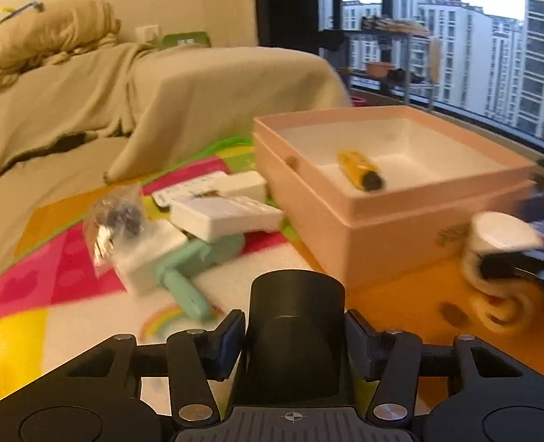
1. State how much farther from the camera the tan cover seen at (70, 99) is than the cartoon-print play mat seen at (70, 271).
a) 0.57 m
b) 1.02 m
a
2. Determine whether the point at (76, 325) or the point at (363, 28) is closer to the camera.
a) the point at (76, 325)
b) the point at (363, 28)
a
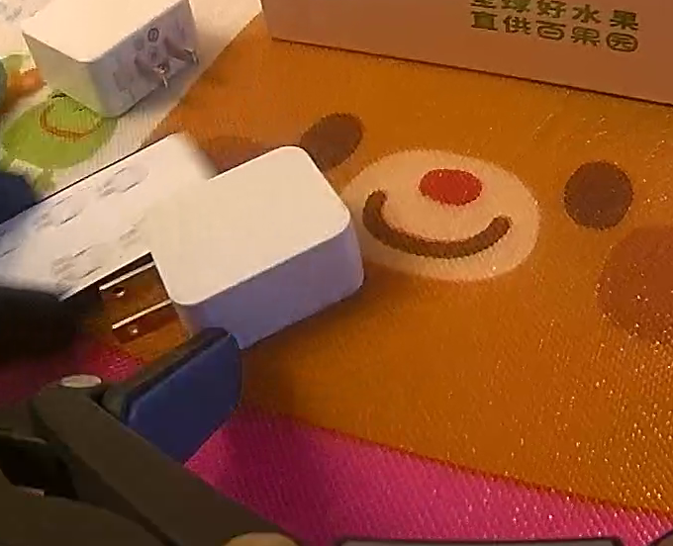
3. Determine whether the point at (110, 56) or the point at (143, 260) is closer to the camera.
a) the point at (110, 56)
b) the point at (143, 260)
b
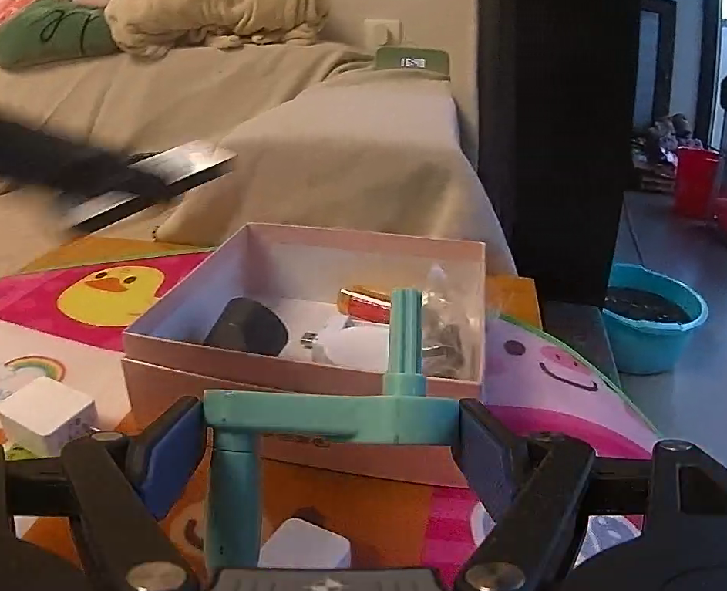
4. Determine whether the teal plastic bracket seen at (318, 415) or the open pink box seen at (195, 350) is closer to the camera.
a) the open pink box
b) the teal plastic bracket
b
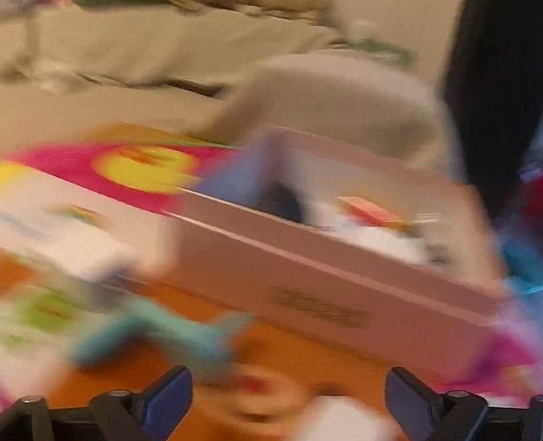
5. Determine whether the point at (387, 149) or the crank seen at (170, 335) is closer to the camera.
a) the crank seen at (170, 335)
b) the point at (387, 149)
a
